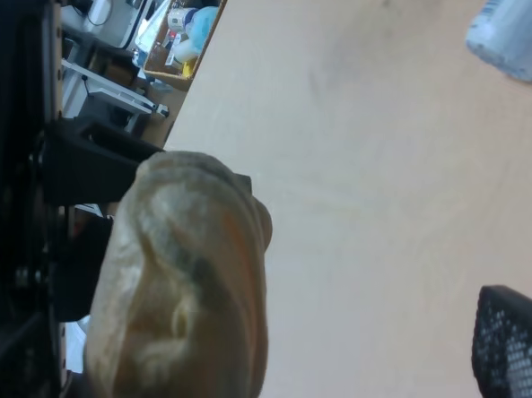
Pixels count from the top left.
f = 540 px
If we only count the gripper's forward direction, how far is the white bottle at (499, 37) from the fingertips?
Options: 6.4 centimetres | 22.0 centimetres | 11.9 centimetres | 40.8 centimetres
22.0 centimetres
What's the left-right separation from the fingertips to the white bottle at (499, 37)?
Options: 14.2 centimetres left | 14.2 centimetres right
14.2 centimetres right
